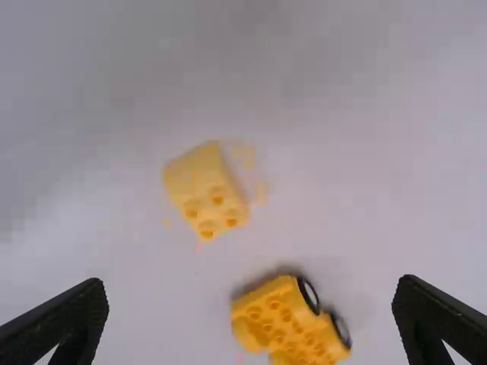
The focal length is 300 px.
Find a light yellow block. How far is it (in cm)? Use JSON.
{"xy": [202, 185], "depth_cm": 15.3}
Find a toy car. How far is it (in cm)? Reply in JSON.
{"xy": [279, 318], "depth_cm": 20.2}
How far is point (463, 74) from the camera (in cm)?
15.2
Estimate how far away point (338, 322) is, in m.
0.229
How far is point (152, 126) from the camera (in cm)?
16.0
